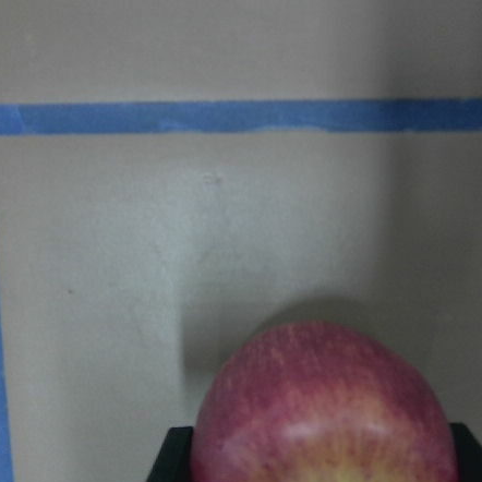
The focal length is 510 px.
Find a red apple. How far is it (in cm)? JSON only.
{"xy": [320, 428], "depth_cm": 11.7}
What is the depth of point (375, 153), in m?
0.160
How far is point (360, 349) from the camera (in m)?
0.134
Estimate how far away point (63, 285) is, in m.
0.174
